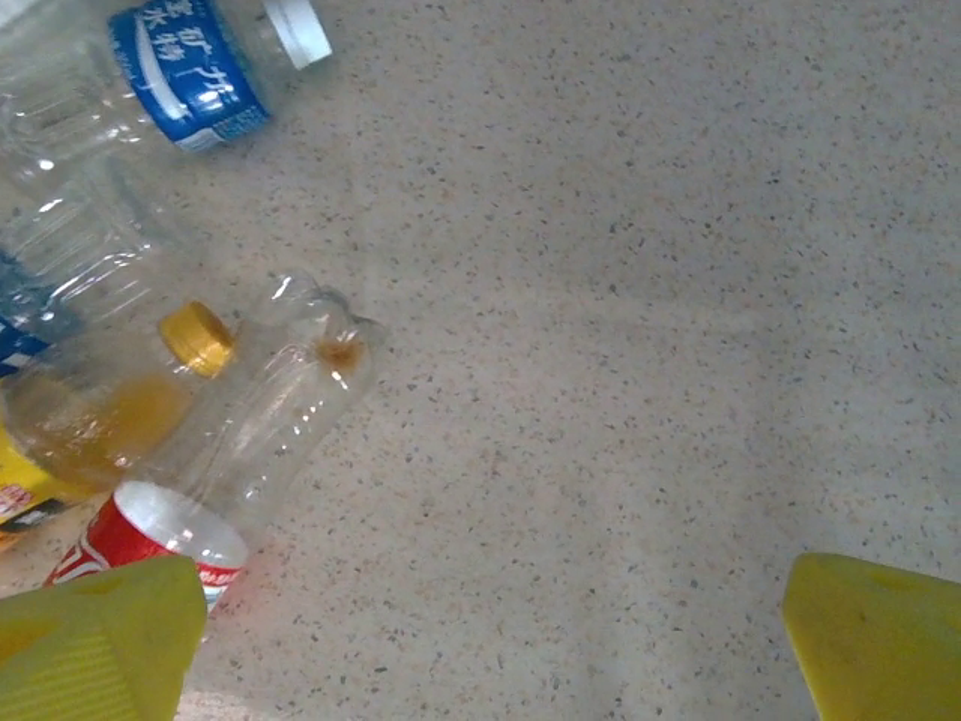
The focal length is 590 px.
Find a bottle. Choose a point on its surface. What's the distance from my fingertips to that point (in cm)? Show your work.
Where the fingertips would meet: at (491, 585), depth ≈ 9.3 cm
Bottle: at (201, 502), depth ≈ 24.9 cm
Forward = object depth - fingertip depth = 24.9 - 9.3 = 15.6 cm
Right of the fingertips ≈ -12.1 cm
Down from the fingertips ≈ 2.3 cm
Total distance = √(forward² + right² + down²) = √(15.6² + (-12.1)² + 2.3²) = 19.9 cm
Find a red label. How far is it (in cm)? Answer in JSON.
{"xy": [111, 541], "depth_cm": 22.0}
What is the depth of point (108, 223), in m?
0.242
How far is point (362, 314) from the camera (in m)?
0.294
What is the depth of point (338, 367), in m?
0.263
